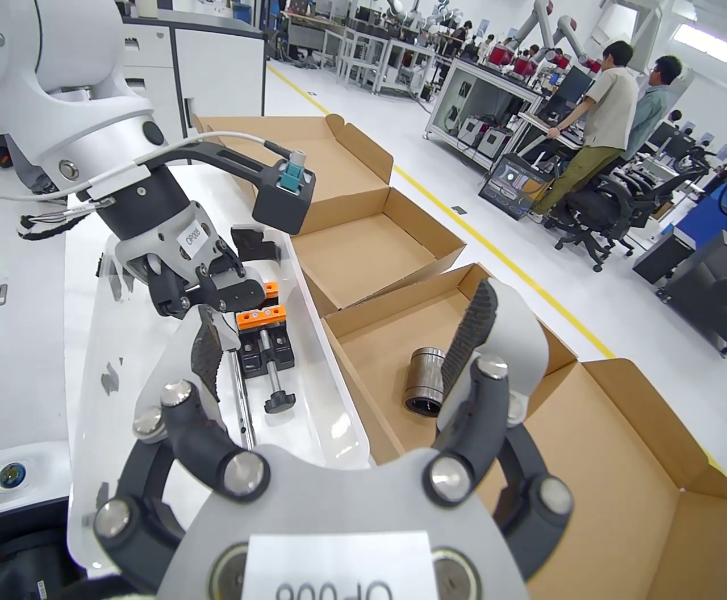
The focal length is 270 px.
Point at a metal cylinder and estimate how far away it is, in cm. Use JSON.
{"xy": [422, 382], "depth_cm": 32.0}
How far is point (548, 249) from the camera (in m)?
2.36
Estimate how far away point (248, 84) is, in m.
1.15
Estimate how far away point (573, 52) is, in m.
2.82
